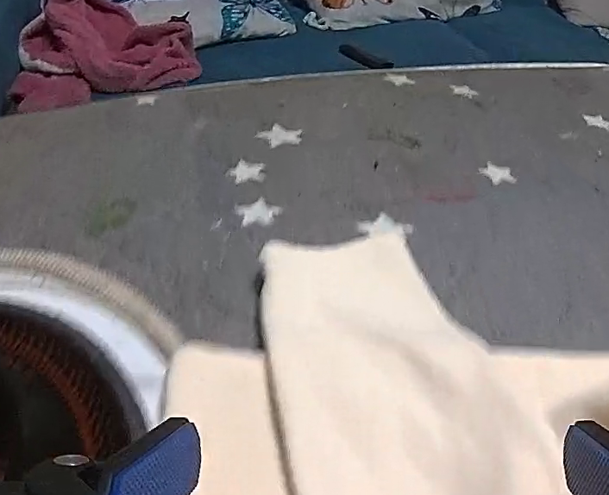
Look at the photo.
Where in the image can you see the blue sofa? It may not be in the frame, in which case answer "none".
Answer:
(467, 28)
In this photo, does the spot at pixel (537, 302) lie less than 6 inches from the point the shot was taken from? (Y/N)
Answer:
N
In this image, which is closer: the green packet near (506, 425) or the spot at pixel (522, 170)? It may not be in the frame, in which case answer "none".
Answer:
none
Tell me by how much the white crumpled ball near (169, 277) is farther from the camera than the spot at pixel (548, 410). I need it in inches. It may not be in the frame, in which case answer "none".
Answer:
none
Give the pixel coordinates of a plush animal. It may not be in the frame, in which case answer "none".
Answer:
none
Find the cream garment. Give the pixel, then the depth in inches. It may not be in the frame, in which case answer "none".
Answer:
(398, 441), 9.0 inches
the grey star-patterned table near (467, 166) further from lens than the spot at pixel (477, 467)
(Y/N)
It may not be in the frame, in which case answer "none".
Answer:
Y
